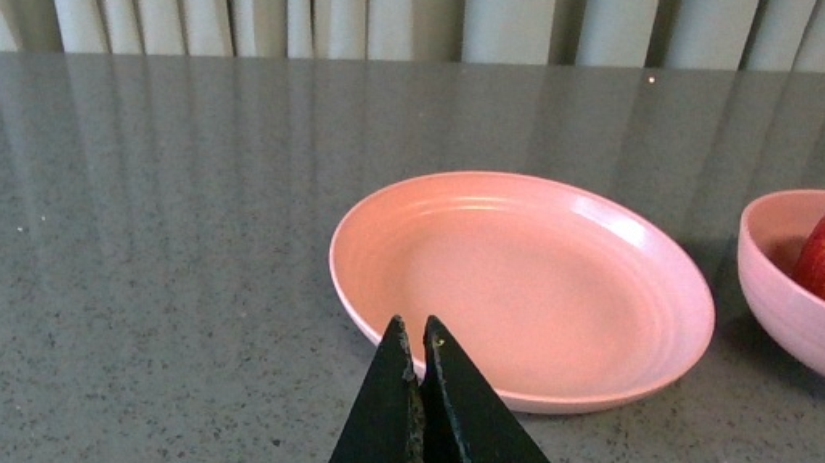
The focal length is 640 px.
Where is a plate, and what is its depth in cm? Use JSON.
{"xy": [521, 280], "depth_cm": 36.7}
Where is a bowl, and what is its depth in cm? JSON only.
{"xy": [795, 296], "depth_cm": 27.8}
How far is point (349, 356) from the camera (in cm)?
31.8
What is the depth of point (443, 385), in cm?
8.1
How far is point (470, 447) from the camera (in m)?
0.070
